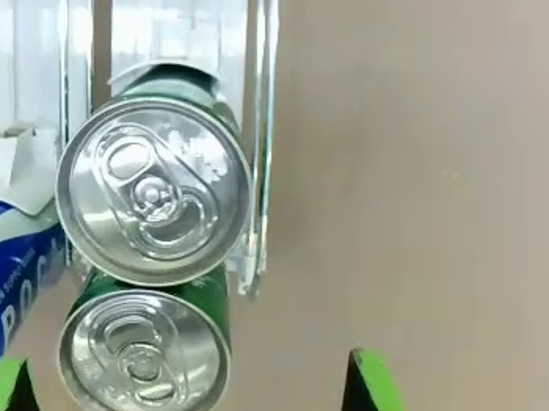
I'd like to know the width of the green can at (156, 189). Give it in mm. approximately 50 mm
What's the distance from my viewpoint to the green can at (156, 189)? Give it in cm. approximately 14.4 cm
